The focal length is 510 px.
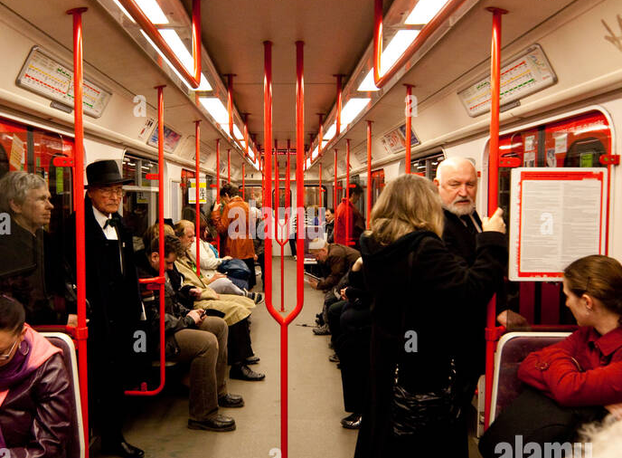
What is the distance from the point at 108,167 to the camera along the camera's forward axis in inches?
144

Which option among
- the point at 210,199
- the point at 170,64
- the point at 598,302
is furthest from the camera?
the point at 210,199

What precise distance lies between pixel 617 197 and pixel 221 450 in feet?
10.3

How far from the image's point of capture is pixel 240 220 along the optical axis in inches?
350

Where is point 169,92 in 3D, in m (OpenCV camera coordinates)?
(-1.52, -1.43, 5.50)

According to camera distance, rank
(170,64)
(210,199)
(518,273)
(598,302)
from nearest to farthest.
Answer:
(598,302) → (518,273) → (170,64) → (210,199)

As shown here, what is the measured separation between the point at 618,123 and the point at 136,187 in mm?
4803

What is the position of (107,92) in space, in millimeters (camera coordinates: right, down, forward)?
(-1882, -1230, 4699)

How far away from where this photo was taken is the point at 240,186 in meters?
17.1

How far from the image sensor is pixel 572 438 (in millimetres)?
1879

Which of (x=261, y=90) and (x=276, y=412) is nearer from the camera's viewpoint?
(x=276, y=412)

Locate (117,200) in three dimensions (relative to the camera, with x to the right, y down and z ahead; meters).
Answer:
(-1.50, -0.21, 3.91)

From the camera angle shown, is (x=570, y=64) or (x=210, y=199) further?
(x=210, y=199)

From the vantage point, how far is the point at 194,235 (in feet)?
20.2

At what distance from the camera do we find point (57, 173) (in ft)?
13.6

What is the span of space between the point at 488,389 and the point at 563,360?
53 cm

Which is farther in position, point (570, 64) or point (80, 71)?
point (570, 64)

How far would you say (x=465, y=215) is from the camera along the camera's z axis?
123 inches

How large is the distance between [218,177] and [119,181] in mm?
4567

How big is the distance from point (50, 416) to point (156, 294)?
2279 millimetres

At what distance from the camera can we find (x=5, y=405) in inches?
83.1

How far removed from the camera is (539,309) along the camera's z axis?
12.7 feet

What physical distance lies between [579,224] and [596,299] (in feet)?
1.98
